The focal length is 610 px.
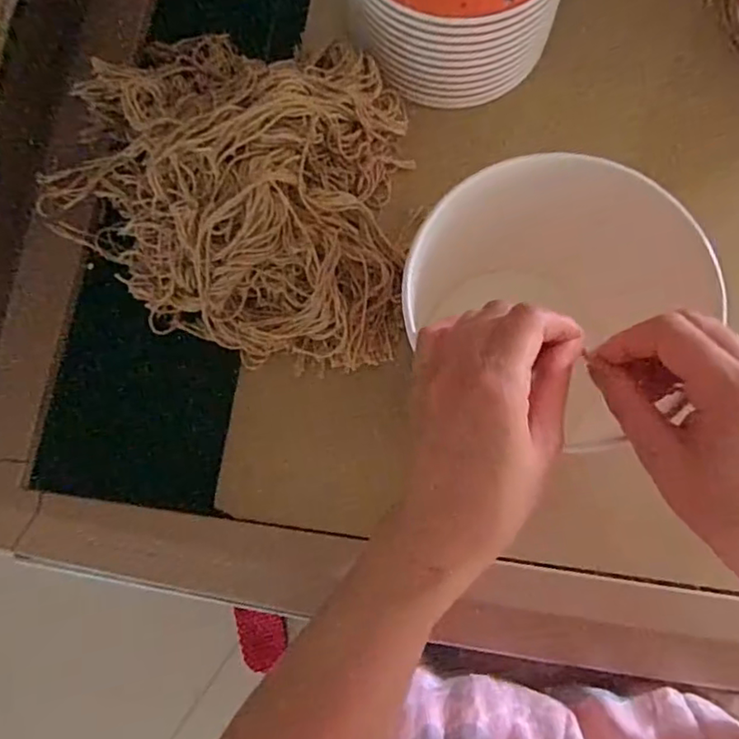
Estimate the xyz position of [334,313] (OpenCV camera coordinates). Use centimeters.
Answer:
(-2.5, -3.9, 42.5)

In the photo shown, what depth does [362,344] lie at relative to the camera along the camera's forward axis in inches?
17.38

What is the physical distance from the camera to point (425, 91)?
0.489m

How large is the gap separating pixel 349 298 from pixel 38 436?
9.85 inches

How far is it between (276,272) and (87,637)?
0.441m

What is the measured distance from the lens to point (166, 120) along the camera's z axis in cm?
43.5

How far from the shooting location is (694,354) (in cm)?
25.5

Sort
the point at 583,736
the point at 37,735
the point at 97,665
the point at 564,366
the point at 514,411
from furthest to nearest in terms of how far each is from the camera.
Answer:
the point at 97,665 > the point at 37,735 > the point at 583,736 > the point at 564,366 > the point at 514,411

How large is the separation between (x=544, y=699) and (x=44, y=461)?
1.265ft

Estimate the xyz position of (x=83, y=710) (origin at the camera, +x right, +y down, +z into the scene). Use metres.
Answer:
(-0.280, 0.334, 0.596)

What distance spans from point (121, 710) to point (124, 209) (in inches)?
19.83

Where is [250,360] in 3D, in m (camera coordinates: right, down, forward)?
(-0.089, -0.006, 0.453)

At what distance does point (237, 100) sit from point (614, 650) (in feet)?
1.500

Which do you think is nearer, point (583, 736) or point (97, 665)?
point (583, 736)

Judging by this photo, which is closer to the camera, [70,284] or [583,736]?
[583,736]

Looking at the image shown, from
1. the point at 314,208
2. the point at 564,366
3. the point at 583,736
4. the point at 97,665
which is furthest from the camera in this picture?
the point at 97,665

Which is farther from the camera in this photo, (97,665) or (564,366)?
(97,665)

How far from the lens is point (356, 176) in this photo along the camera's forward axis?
46.6cm

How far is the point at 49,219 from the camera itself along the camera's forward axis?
467mm

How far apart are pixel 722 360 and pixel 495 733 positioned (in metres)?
0.237

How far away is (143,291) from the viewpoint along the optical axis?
46.1 centimetres

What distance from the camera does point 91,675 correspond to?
607mm

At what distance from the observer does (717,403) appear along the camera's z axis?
0.820 ft
